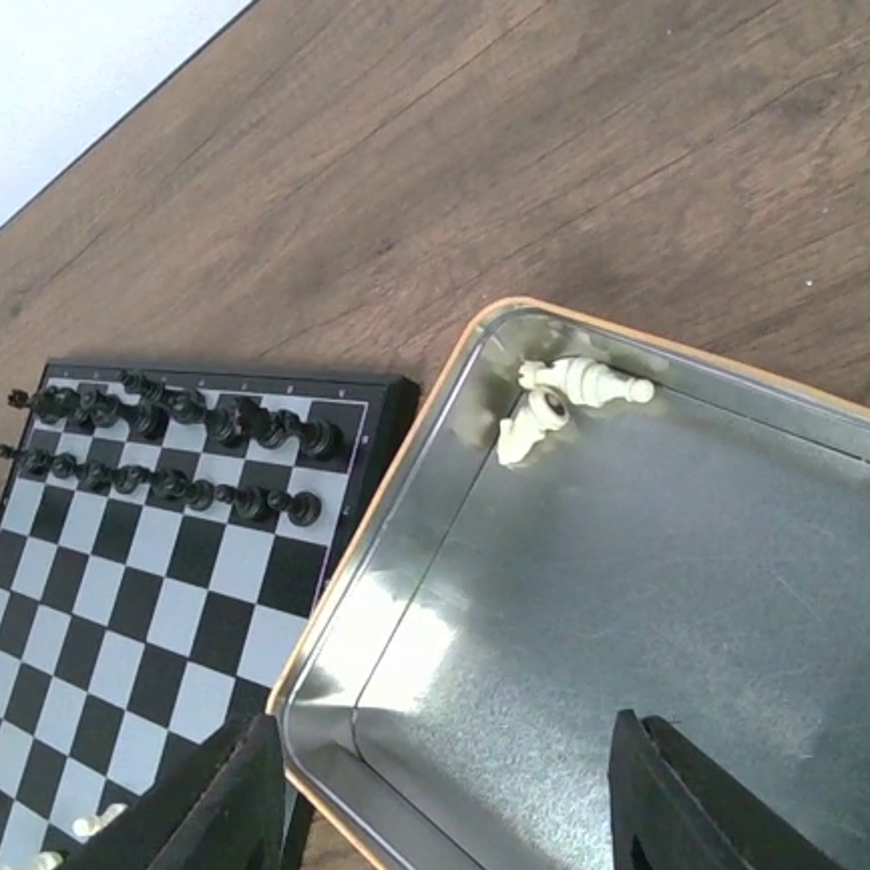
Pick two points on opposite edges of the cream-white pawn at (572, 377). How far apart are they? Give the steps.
True span ~ 4.9 cm
Edge pixels: (525, 363), (650, 401)
Span in pixels = sqrt((650 - 525)**2 + (401 - 363)**2) = 131 px
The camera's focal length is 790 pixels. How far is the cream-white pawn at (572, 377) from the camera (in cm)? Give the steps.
Distance from the camera = focal length * true span / span in pixels = 790 * 4.9 / 131 = 29.5 cm
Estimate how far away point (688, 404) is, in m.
0.279
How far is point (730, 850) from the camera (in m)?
0.063
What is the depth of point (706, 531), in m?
0.266
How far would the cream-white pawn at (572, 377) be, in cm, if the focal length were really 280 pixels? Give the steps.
Distance from the camera = focal length * true span / span in pixels = 280 * 4.9 / 131 = 10.5 cm
